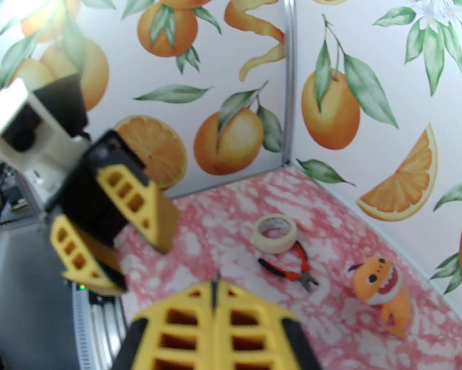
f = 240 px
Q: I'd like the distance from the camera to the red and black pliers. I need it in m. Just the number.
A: 0.482
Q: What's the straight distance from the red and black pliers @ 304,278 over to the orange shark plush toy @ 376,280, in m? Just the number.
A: 0.172
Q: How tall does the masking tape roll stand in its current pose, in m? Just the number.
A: 0.051
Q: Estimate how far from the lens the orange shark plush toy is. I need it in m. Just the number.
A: 0.366
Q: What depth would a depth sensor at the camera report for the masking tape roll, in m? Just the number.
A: 0.604
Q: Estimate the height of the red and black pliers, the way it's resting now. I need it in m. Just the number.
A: 0.018
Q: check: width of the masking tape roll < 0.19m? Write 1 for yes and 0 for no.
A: 1
